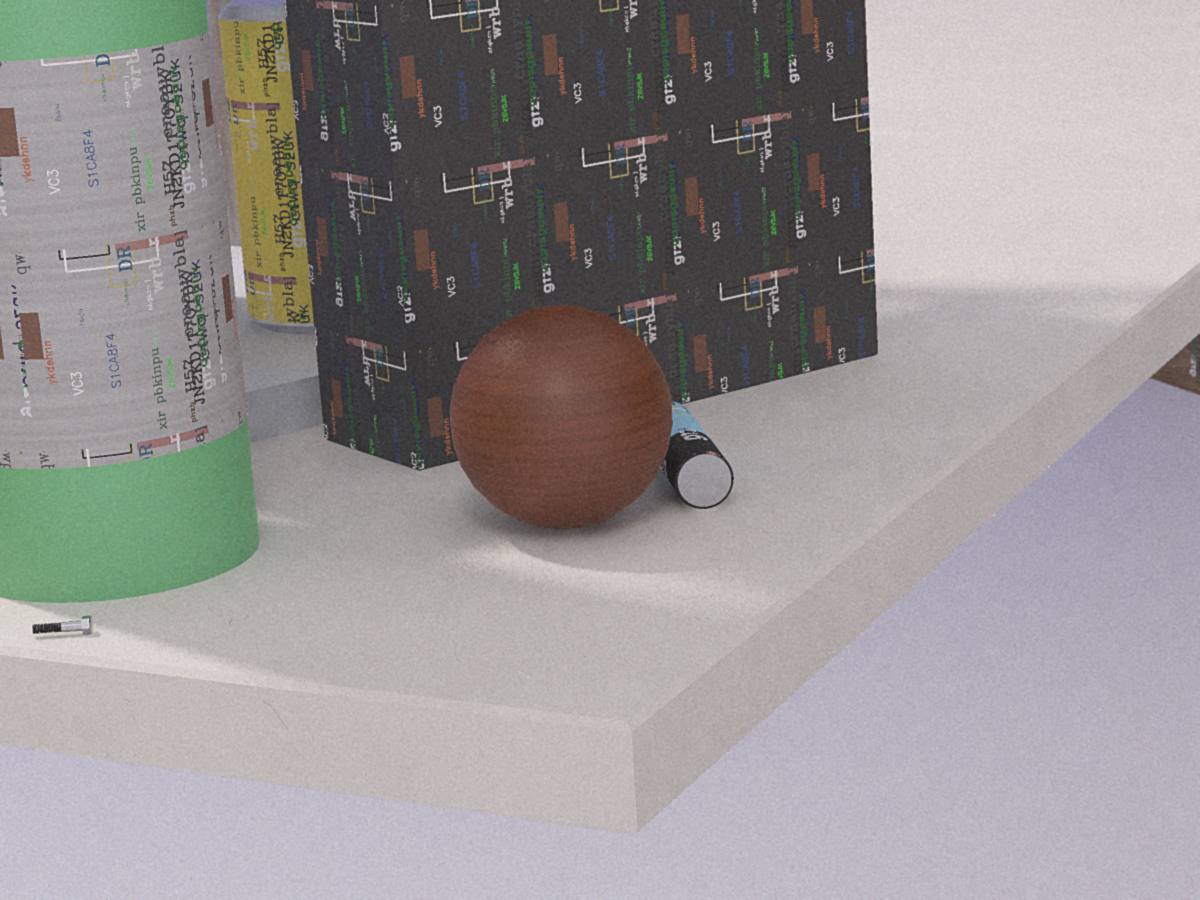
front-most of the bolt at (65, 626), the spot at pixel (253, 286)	The bolt at (65, 626)
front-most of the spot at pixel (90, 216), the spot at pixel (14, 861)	The spot at pixel (90, 216)
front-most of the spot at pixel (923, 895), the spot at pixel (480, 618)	The spot at pixel (480, 618)
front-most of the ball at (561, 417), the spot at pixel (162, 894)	The ball at (561, 417)
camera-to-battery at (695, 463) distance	824mm
